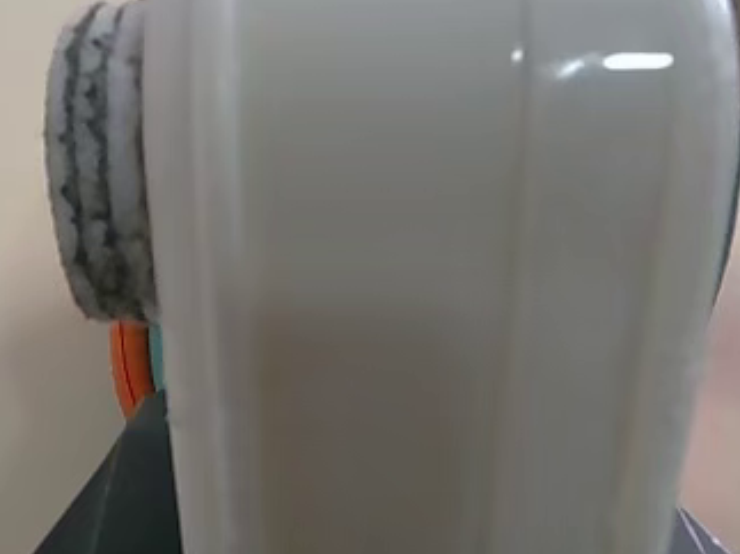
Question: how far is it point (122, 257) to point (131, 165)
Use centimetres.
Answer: 0.6 centimeters

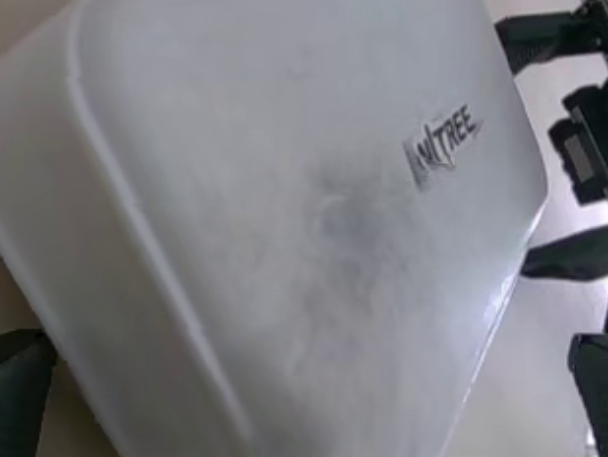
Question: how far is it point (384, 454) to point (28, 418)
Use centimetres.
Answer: 4.6 centimeters

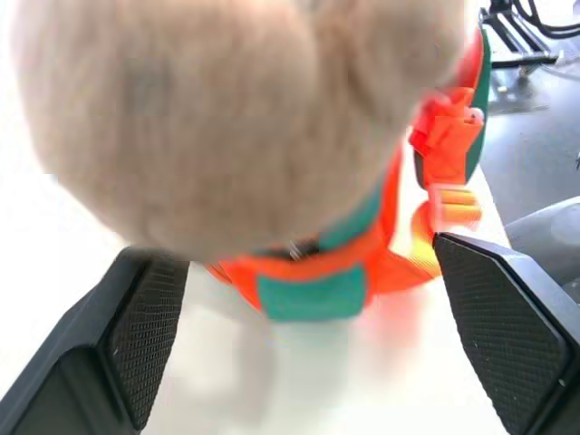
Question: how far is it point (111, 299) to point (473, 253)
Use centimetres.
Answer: 7.9 centimeters

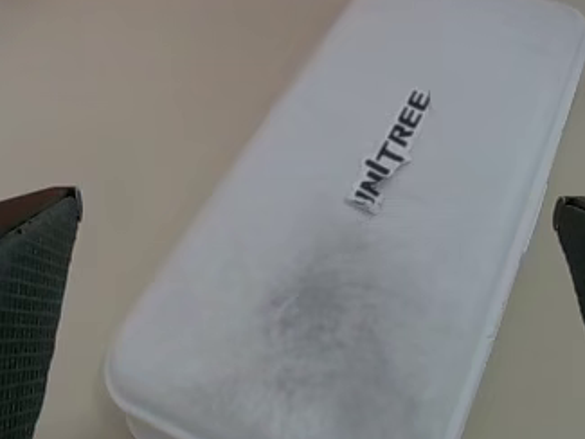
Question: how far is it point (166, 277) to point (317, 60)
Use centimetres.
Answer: 8.2 centimeters

